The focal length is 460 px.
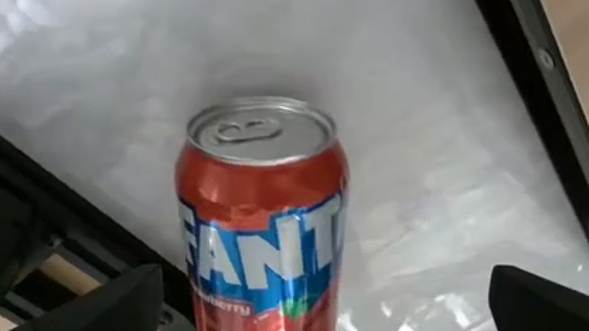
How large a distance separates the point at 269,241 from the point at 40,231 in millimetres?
94

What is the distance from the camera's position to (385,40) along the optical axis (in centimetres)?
17.2

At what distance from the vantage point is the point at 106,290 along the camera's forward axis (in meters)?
0.09

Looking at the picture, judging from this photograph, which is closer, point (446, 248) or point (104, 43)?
point (104, 43)

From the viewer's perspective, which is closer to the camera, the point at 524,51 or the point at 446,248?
the point at 524,51

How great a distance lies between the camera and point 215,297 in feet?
0.52

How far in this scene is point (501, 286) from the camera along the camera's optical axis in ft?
0.33

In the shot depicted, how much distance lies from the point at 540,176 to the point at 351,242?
0.291 feet

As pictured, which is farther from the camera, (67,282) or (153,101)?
(67,282)

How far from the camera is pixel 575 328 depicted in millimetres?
78

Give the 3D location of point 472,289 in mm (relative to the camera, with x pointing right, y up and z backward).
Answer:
(94, -66, -240)

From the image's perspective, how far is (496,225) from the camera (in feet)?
0.72

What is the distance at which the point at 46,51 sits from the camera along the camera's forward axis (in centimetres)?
16.7

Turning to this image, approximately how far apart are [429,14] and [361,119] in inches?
1.78

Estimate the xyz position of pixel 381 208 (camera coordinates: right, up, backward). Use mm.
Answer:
(40, -20, -210)

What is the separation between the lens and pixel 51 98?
6.96 inches

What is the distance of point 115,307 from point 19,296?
140mm
